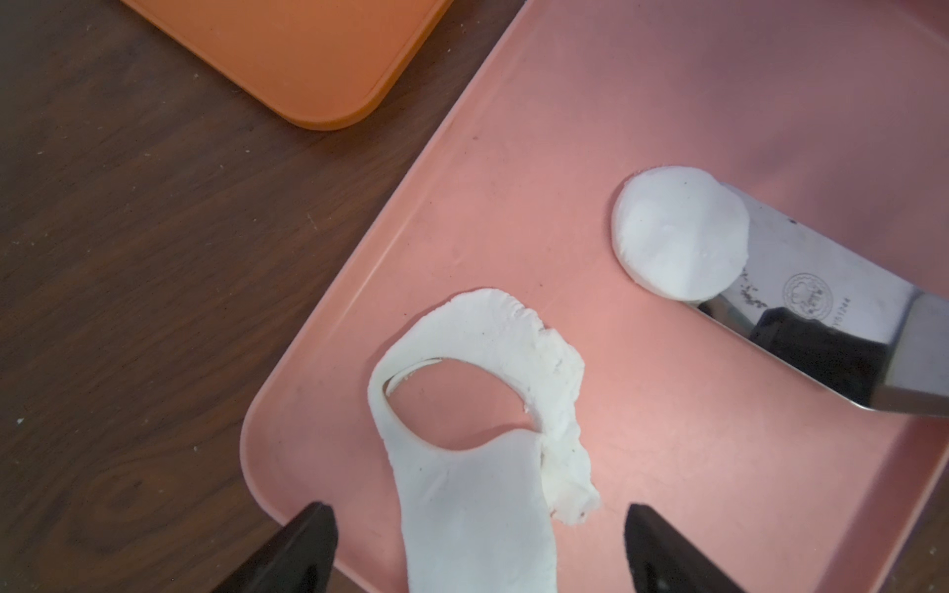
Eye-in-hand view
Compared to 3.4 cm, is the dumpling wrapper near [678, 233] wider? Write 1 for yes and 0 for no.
1

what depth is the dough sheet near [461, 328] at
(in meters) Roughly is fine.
Close to 0.16 m.

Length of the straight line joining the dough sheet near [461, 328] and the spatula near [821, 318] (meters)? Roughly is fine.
Roughly 0.17 m in a straight line.

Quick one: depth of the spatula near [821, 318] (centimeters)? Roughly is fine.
The camera is 16 cm from the spatula near [821, 318].

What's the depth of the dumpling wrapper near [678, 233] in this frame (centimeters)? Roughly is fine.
The dumpling wrapper near [678, 233] sits about 16 cm away.

